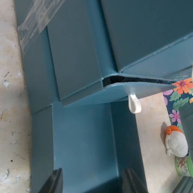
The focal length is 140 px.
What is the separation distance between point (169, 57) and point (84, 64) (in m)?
0.063

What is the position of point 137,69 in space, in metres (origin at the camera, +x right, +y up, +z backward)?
(0.030, 0.018, -0.105)

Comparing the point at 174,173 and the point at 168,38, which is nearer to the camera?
the point at 168,38

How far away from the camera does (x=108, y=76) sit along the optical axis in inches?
4.19

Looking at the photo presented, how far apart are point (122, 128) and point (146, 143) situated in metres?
0.178

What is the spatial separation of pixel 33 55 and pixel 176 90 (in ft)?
2.285

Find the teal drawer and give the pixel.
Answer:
(85, 139)

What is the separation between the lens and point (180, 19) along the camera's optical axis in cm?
7.2

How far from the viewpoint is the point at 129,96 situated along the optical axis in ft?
0.596

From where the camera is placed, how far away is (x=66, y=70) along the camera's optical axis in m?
0.135

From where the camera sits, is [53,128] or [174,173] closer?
[53,128]

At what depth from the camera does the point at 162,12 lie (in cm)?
7.7

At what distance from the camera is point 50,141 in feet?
0.506

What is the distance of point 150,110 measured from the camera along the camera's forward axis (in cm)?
49.5

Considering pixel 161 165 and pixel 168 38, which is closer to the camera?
pixel 168 38

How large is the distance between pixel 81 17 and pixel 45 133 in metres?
0.120

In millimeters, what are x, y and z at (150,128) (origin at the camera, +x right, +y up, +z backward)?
(175, -96, -462)

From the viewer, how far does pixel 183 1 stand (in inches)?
2.77
